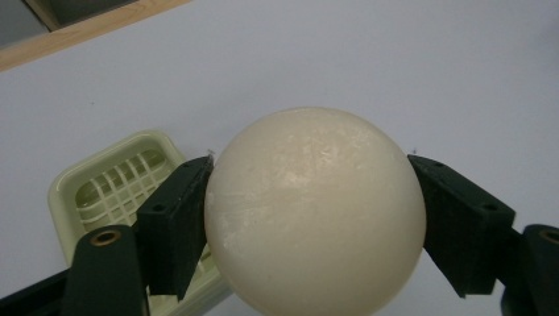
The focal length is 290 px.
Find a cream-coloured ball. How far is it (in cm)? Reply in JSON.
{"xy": [315, 208], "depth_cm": 7.3}
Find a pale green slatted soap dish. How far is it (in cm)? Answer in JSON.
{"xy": [102, 188], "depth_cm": 20.2}
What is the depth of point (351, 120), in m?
0.086
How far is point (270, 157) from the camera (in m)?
0.080
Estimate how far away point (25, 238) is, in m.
0.201
